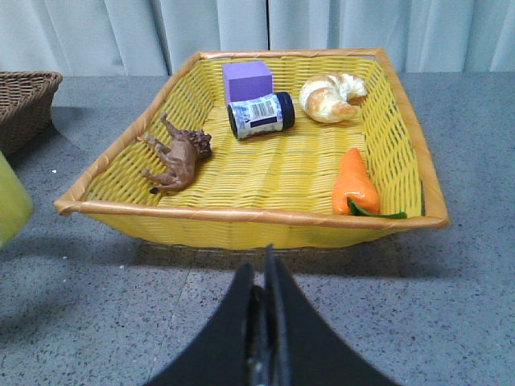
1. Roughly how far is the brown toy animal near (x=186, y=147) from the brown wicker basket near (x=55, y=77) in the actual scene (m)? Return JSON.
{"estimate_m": 0.274}
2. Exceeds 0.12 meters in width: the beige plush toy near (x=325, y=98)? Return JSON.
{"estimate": false}
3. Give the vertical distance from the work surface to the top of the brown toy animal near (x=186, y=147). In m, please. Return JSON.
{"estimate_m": 0.052}
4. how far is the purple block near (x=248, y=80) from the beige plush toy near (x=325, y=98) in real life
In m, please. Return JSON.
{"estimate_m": 0.101}
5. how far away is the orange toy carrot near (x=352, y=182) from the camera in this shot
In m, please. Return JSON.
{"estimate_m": 0.349}
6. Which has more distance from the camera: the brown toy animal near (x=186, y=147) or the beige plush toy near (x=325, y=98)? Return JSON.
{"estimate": "beige plush toy"}
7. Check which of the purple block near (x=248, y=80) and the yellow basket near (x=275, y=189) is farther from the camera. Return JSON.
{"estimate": "purple block"}
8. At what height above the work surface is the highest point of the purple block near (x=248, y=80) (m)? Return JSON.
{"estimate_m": 0.079}
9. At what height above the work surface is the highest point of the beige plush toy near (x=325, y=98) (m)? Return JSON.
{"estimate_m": 0.064}
